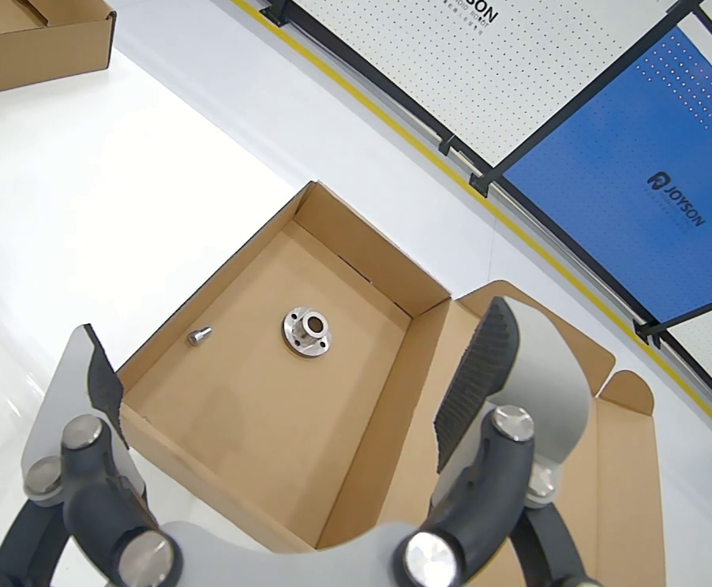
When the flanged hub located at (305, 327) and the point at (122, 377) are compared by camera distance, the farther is the flanged hub located at (305, 327).
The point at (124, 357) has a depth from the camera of twenty-eight centimetres.
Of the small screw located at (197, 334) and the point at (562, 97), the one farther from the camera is the point at (562, 97).
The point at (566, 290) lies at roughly one hundred ninety-four centimetres from the camera.
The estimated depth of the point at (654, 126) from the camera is one hundred fifty-four centimetres.
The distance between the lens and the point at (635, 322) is two hundred eighteen centimetres.
